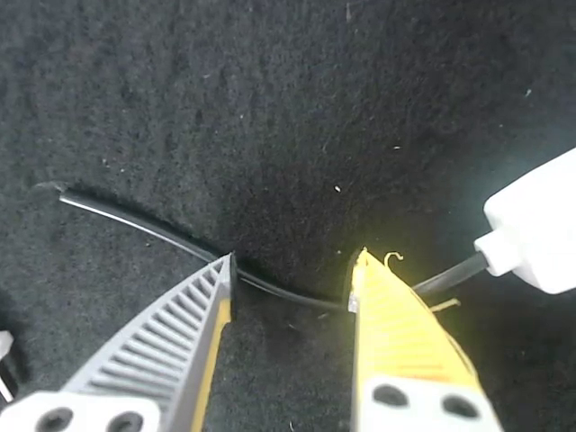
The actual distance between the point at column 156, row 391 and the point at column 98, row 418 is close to 0.012 metres.
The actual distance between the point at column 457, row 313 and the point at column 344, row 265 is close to 0.041 metres.
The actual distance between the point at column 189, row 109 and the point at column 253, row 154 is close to 0.022 metres.
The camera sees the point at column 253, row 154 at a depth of 0.119 metres.
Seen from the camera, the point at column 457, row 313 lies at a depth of 0.132 metres.
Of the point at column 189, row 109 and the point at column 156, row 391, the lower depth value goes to the point at column 156, row 391.
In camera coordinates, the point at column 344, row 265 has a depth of 0.127 metres.
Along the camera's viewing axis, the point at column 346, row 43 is 0.113 metres out.
